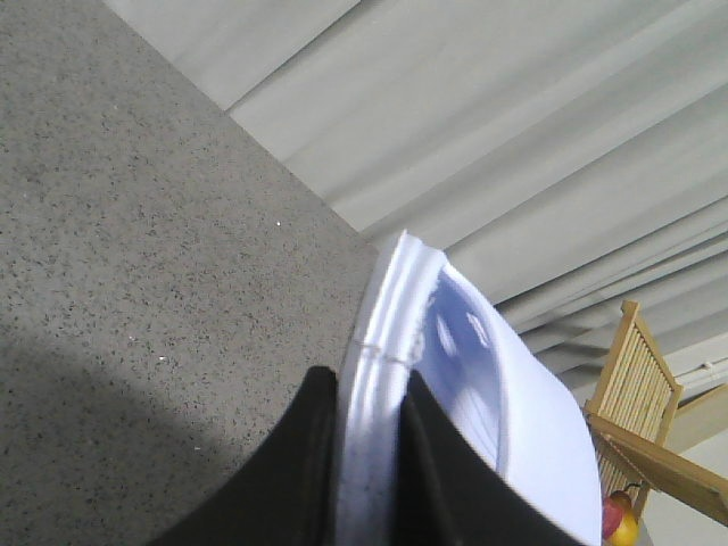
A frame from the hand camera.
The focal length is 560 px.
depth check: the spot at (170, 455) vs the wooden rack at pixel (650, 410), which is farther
I'd go with the wooden rack at pixel (650, 410).
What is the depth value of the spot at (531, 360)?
15.5 centimeters.
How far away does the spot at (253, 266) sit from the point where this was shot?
Depth: 50.9 centimeters.
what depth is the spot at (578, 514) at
13.4 centimeters or so.
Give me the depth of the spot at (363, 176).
It's about 71.0 centimeters away.
